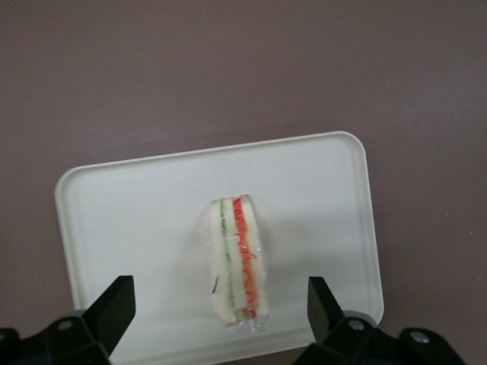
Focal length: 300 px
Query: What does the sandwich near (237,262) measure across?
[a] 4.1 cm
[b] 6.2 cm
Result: [b]
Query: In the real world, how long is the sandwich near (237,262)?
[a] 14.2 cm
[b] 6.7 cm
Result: [a]
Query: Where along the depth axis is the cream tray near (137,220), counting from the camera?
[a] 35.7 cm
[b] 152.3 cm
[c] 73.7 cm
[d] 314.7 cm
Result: [a]
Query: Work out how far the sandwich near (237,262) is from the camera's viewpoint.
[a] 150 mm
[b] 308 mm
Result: [b]
